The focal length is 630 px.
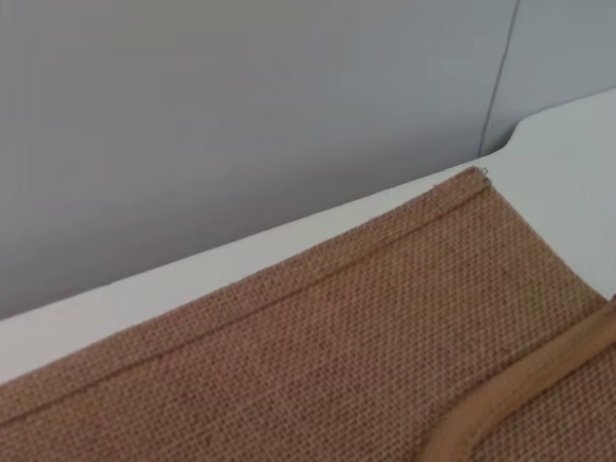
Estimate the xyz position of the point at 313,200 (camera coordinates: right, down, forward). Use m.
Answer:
(0.003, -0.018, 0.361)

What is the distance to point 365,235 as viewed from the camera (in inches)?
10.48

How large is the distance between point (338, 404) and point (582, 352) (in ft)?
0.310

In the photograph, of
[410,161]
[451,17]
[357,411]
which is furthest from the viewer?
[410,161]

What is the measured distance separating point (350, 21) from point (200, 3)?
7.8 cm

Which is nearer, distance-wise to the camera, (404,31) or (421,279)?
(421,279)

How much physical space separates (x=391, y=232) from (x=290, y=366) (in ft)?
0.254

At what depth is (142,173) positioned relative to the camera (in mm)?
293

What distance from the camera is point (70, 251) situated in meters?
0.296

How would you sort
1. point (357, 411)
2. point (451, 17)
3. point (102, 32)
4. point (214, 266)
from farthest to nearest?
point (451, 17) > point (214, 266) > point (102, 32) > point (357, 411)

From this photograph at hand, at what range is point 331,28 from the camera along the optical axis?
0.301 meters

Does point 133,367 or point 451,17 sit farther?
point 451,17

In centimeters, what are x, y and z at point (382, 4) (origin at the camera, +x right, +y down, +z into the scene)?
(3.6, -11.0, 30.8)

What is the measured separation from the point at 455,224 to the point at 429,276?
32mm

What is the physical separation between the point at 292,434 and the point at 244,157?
0.153 m

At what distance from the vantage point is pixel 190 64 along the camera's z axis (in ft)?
0.898

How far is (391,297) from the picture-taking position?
252 millimetres

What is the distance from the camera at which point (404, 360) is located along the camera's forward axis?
0.232 m

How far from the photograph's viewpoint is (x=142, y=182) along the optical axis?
11.62 inches

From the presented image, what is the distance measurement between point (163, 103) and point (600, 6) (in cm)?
28.5

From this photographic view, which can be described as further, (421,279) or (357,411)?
(421,279)

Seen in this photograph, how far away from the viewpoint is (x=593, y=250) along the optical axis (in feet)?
1.027

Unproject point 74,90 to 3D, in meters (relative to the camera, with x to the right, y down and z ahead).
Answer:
(-0.094, -0.057, 0.254)
